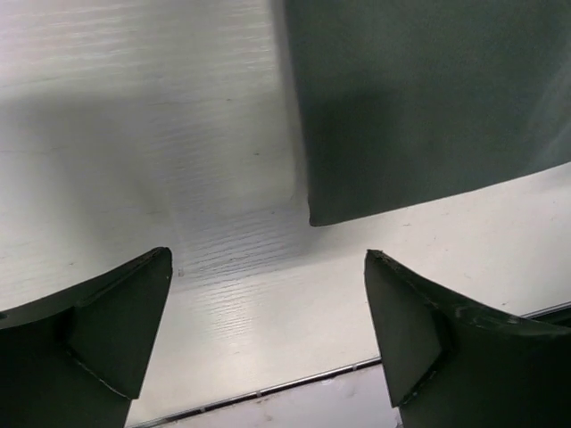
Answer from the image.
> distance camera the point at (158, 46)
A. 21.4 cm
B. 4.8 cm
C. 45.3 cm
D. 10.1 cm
D
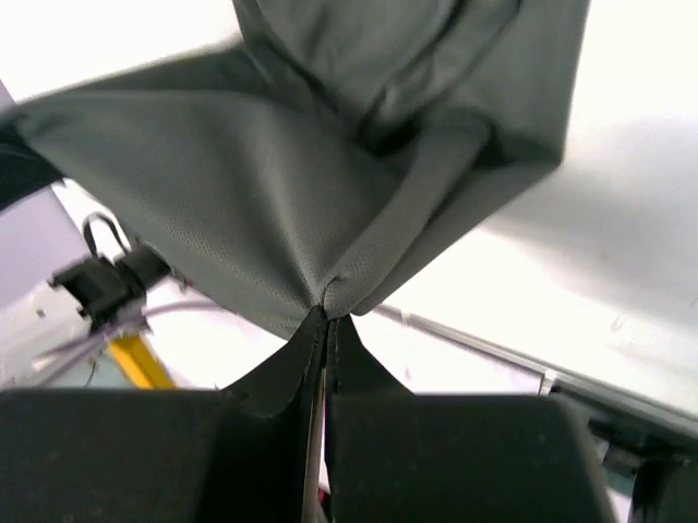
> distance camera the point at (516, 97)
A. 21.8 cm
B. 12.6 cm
A
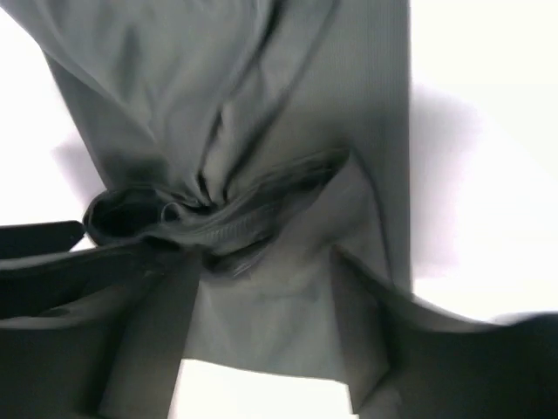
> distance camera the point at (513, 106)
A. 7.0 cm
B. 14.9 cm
B
